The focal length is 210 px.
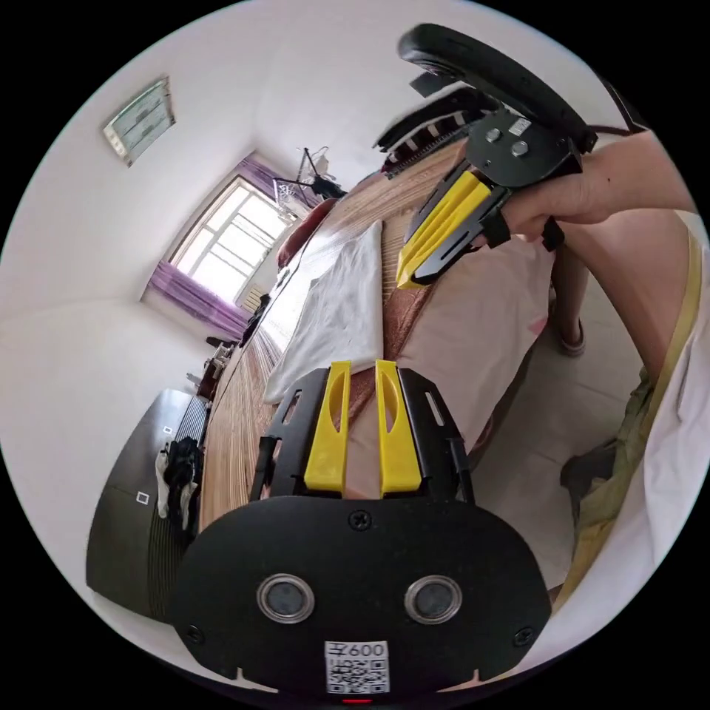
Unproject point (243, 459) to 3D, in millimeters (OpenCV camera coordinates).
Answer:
(-352, 299, 545)

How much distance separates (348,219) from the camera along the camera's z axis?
0.912 metres

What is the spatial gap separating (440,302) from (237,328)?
5325 mm

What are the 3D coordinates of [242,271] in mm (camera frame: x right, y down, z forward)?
(-2919, -2279, 4503)

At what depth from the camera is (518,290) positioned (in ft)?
0.811

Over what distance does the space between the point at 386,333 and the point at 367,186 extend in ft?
4.463

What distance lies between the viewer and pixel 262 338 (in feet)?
3.656

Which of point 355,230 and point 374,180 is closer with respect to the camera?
point 355,230

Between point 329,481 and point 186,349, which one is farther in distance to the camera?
point 186,349

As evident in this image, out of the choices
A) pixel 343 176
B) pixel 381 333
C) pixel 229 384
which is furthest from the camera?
pixel 343 176

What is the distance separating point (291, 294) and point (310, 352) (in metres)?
0.741

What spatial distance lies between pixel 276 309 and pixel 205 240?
5002mm

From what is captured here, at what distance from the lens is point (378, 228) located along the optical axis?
1.696 ft

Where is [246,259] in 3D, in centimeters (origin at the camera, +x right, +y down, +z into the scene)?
(-281.3, -258.0, 446.7)

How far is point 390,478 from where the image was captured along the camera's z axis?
0.212 feet

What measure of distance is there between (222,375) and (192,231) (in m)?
4.265

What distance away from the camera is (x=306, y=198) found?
3.631 m

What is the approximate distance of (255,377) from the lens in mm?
841

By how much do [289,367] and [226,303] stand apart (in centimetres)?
501.7

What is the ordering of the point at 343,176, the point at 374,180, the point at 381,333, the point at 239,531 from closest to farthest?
the point at 239,531 → the point at 381,333 → the point at 374,180 → the point at 343,176

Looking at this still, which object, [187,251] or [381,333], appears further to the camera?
[187,251]

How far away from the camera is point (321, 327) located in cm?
49.6

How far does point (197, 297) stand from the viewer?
394.8 cm
